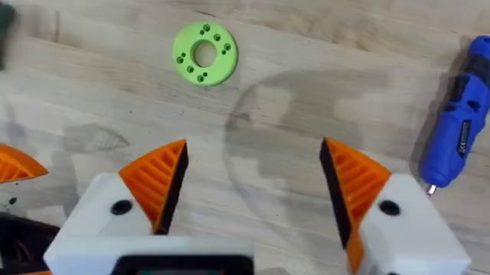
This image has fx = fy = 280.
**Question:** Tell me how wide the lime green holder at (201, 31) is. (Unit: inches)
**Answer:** Somewhere near 4in.

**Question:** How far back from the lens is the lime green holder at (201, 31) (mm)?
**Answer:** Roughly 386mm.

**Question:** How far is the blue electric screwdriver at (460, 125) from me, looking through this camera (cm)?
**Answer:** Around 36cm.

